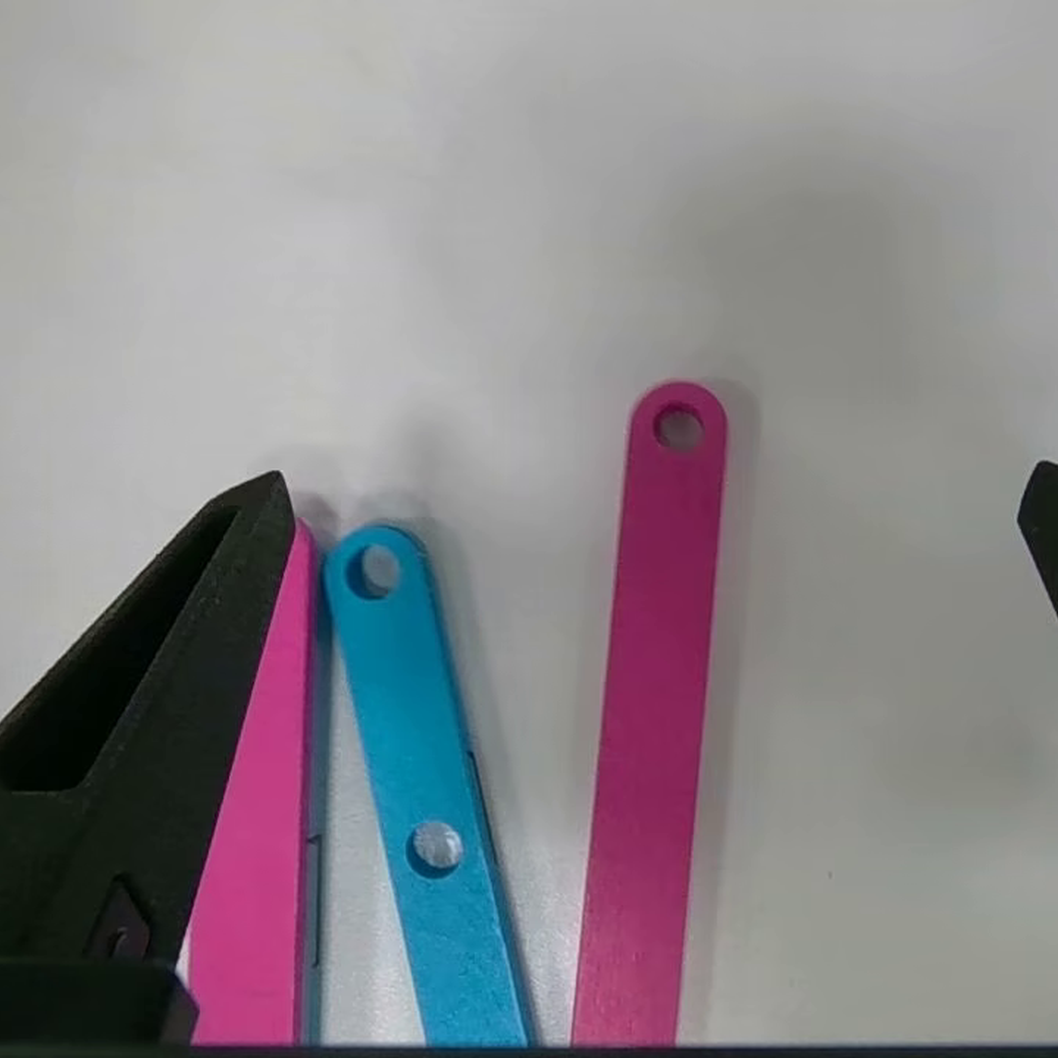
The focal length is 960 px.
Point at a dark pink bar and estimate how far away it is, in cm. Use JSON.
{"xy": [653, 706], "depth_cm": 16.7}
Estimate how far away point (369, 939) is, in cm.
17.4
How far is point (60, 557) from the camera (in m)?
0.186
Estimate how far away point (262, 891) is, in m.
0.166
